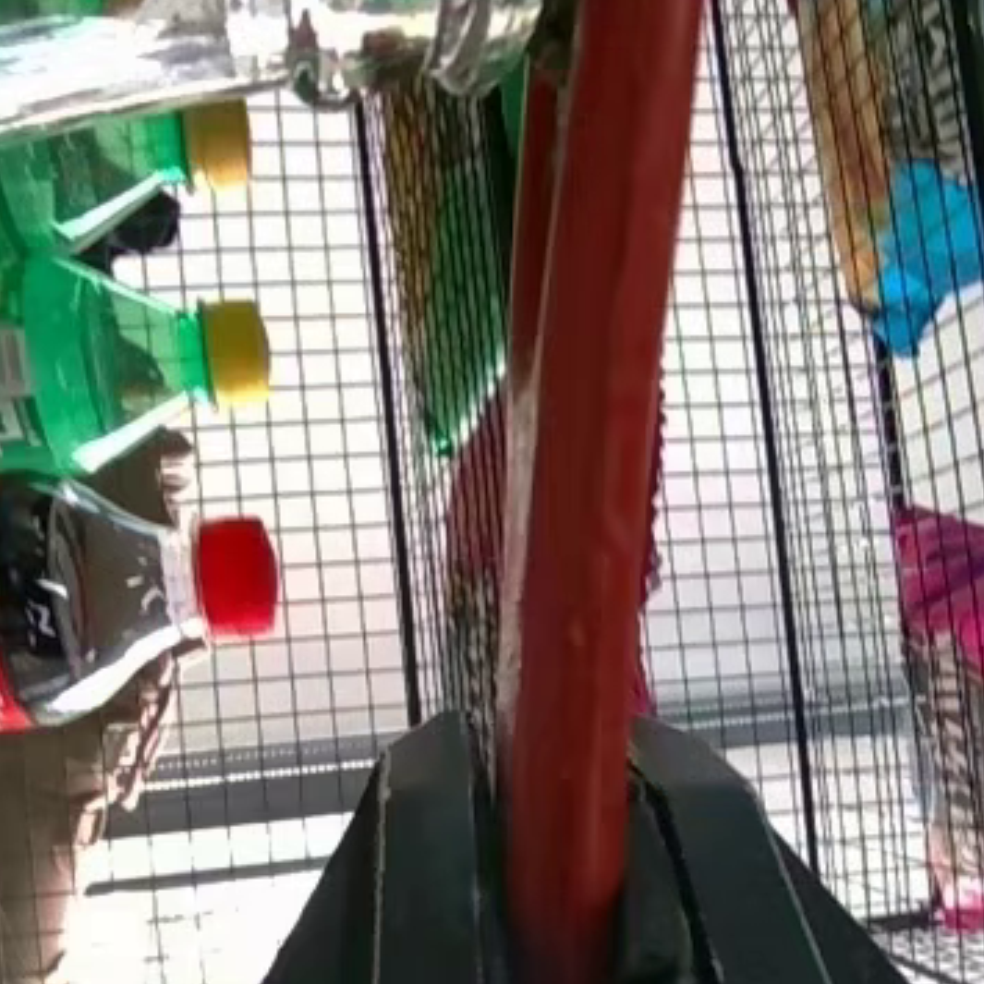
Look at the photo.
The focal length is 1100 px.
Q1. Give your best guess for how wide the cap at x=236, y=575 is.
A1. 1.9 cm

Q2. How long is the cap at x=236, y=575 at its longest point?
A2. 2.7 cm

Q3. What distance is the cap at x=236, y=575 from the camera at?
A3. 25.0 cm

